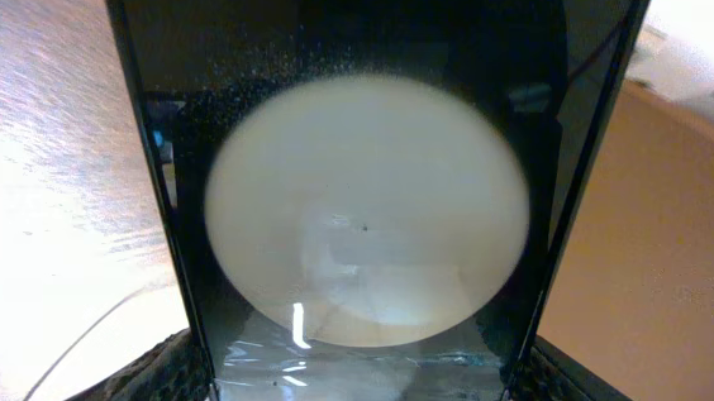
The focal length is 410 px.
For this image, determine the depth of the spot at pixel (48, 302). [centimeters] Leave out the unit.
25.8

Depth estimate for the spot at pixel (113, 68), please. [centimeters] Leave out the unit.
19.6

What's the depth of the spot at pixel (284, 329) in this frame (centimeters)? Leave out the unit.
8.4

The spot at pixel (312, 337) closer than 6 centimetres to the lens? Return a boolean.
False

i need the depth for the spot at pixel (647, 218)
[centimeters] Leave out the unit.
68.9

